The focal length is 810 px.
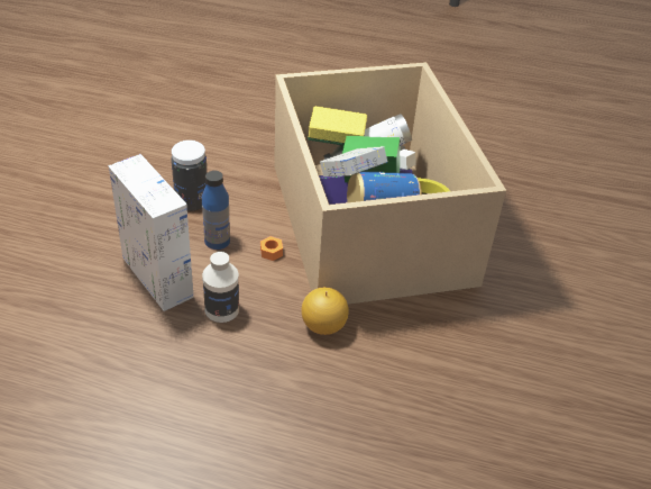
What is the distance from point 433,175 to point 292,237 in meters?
0.307

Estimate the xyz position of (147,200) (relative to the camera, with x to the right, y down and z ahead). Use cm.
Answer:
(-27.7, -6.8, 124.3)

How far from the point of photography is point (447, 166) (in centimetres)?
150.2

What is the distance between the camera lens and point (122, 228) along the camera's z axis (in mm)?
1372

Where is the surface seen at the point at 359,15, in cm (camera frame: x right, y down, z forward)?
(9.3, -62.2, 217.4)

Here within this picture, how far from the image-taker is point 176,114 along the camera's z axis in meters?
1.788

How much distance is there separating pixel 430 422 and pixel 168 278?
47.3cm

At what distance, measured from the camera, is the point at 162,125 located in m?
1.754

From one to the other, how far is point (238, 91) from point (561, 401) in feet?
3.342

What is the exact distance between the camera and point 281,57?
1989mm

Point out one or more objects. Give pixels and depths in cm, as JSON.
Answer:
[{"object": "box", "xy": [153, 231], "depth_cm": 123.9}, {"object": "jar", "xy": [189, 172], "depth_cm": 147.9}, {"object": "nut", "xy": [268, 245], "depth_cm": 148.1}]

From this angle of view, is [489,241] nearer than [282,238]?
Yes

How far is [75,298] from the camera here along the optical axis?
4.493 feet

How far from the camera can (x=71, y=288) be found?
1.386 m

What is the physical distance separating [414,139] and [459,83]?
353 mm

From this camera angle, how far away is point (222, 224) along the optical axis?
4.720ft
